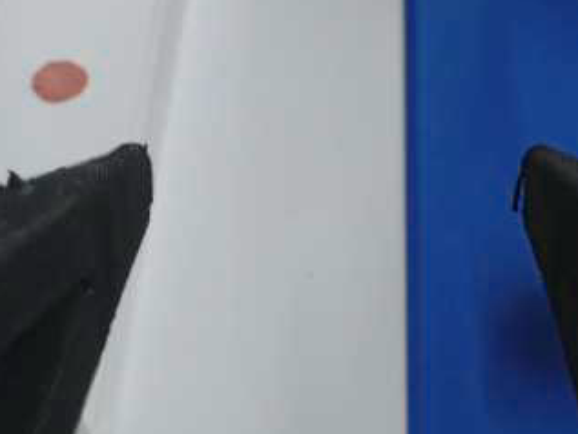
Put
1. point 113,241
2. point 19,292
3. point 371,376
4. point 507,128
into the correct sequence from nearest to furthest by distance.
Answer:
point 19,292 < point 113,241 < point 371,376 < point 507,128

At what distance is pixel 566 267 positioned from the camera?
14.4cm

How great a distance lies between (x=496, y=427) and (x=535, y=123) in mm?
109

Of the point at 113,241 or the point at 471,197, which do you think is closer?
the point at 113,241

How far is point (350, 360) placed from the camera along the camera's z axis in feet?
1.108

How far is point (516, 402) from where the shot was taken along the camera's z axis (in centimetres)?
33.3

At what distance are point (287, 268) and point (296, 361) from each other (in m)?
0.031

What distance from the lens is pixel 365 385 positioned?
334 mm

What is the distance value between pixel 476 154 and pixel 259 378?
10.5 centimetres

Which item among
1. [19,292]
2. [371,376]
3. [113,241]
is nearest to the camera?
[19,292]

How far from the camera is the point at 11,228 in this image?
0.123m

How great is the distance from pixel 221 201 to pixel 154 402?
69 millimetres

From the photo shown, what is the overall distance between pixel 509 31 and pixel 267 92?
0.090m

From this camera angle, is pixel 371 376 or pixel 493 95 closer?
pixel 371 376

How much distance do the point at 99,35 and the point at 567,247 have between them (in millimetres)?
262

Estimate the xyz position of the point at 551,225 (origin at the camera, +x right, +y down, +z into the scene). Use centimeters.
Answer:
(3.4, 0.1, 14.9)

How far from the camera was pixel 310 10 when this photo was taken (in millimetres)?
409

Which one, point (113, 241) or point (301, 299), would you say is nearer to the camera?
point (113, 241)

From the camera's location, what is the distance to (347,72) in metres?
0.393

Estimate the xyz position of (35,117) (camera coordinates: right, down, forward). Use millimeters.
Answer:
(-79, -31, 361)

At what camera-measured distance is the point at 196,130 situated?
381 millimetres

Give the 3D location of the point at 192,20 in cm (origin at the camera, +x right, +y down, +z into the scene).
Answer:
(-3.4, -6.9, 40.6)

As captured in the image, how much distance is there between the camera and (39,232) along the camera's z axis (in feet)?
0.406
